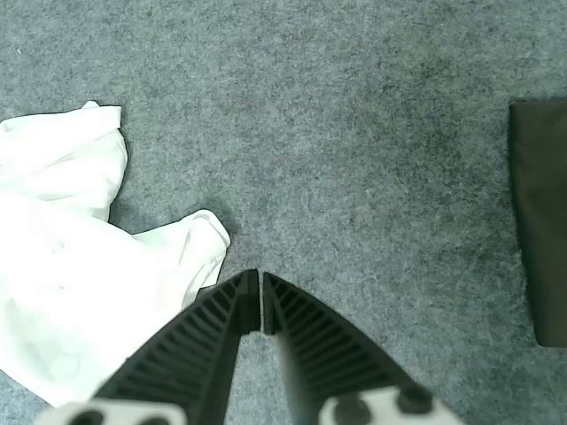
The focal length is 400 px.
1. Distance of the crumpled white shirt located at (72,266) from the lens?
30.8 centimetres
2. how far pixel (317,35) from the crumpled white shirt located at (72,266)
25.4 centimetres
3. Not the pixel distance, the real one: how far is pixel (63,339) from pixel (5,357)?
5.5 centimetres
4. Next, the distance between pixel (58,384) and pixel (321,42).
33.1 centimetres
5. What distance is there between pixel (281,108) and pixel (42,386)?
28.5 centimetres
